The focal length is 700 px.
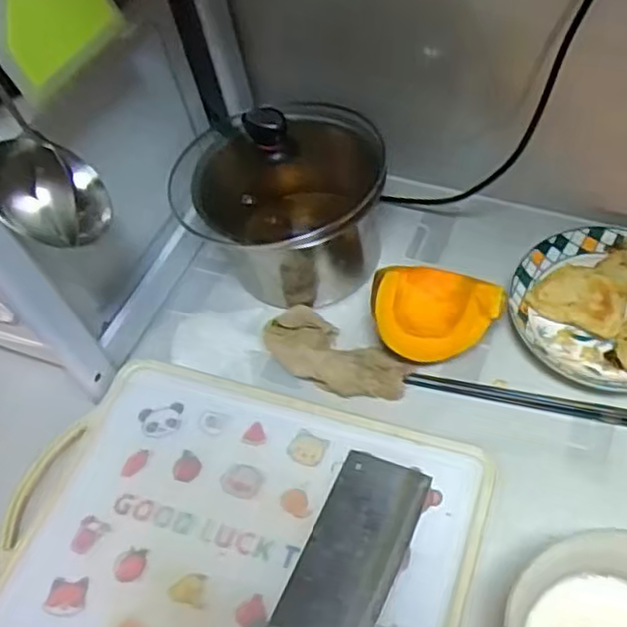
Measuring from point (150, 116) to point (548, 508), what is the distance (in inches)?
21.64

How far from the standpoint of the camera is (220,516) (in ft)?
2.074

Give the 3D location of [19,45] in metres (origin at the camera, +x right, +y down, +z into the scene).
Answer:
(-0.198, -0.186, 0.520)

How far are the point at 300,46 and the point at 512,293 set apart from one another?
1.395 ft

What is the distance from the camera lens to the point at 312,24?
2.906ft

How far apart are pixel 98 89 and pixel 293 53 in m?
0.295

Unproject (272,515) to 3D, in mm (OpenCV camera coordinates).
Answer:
(-32, 176, 624)

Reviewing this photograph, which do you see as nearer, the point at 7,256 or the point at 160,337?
the point at 7,256

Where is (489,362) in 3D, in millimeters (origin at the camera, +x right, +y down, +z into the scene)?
(180, 49, 686)

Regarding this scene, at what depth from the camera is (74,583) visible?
62.5cm

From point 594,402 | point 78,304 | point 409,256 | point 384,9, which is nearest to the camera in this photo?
point 594,402

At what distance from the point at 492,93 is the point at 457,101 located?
4.6 centimetres

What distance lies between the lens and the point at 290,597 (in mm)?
576

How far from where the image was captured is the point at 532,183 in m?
0.979

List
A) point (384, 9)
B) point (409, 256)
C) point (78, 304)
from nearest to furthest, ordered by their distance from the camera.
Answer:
point (78, 304) → point (409, 256) → point (384, 9)

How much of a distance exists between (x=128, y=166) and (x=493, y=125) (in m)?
0.450

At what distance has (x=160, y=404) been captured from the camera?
2.314 feet

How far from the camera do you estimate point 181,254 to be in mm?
801

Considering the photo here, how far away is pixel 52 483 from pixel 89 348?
126mm

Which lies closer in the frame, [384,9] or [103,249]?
[103,249]

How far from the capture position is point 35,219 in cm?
57.1

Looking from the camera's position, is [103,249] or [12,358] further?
[12,358]

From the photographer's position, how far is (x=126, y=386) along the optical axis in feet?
2.354
